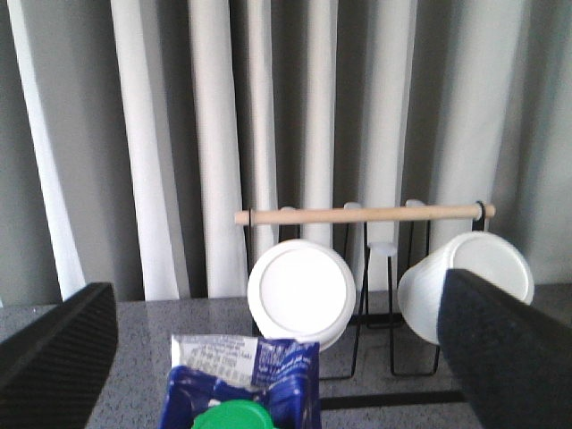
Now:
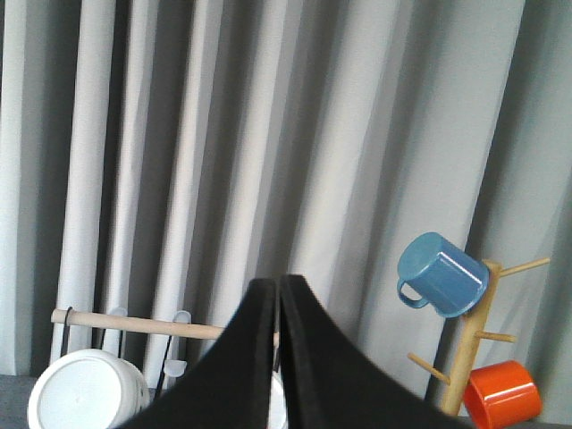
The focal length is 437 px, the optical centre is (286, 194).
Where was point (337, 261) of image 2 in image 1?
[501, 130]
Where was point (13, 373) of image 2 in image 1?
[177, 296]
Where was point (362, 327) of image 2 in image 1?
[521, 206]
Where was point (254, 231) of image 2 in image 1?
[405, 111]
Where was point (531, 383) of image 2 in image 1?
out of view
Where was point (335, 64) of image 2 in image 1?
out of view
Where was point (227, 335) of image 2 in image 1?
on the gripper
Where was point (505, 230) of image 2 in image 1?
out of view
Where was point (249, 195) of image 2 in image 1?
[397, 70]
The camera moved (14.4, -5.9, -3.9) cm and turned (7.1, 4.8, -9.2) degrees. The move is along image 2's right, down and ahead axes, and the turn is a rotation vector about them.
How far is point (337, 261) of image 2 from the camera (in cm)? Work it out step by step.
Same point in image 1: (501, 130)
Lens distortion: small
Corrected for the turn = (501, 130) rotated by (-7.1, -4.8, 9.2) degrees = (459, 216)
Disparity in x = 459 − 337 = 122 px
Pixels from centre = 459 − 286 = 173 px
Depth = (focal length × move right − pixels from centre × move ahead) ÷ disparity = (437 × 14.4 − 173 × (-3.9)) ÷ 122 = (6292.8 − (-674.7)) ÷ 122 = 6967.5 ÷ 122 = 57.1 cm
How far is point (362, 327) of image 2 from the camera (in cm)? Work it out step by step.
Same point in image 1: (521, 206)
Lens distortion: small
Corrected for the turn = (521, 206) rotated by (-7.1, -4.8, 9.2) degrees = (470, 293)
Disparity in x = 470 − 362 = 108 px
Pixels from centre = 470 − 286 = 184 px
Depth = (focal length × move right − pixels from centre × move ahead) ÷ disparity = (437 × 14.4 − 184 × (-3.9)) ÷ 108 = (6292.8 − (-717.6)) ÷ 108 = 7010.4 ÷ 108 = 64.9 cm
